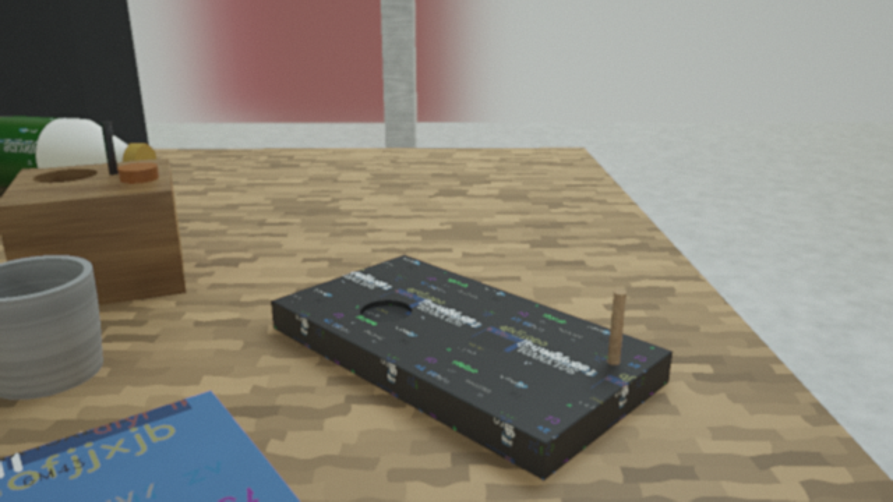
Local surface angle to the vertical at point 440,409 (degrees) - 0°
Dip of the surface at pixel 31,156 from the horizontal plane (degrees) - 80°
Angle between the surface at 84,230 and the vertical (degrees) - 0°
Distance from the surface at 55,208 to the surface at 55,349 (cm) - 11 centimeters
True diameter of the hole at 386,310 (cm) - 3 centimeters
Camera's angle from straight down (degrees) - 70°
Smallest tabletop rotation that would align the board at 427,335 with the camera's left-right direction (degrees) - 44°
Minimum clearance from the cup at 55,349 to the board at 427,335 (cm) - 8 centimeters
